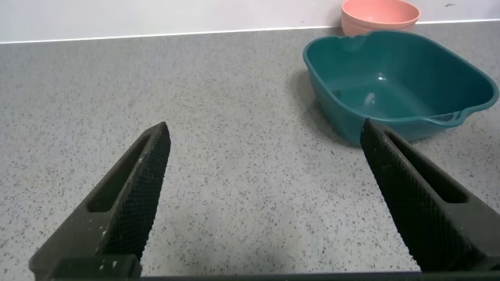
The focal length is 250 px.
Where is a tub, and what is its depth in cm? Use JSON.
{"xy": [398, 86], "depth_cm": 42.3}
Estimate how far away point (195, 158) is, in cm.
33.2
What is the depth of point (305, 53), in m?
0.36
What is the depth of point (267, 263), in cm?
24.2
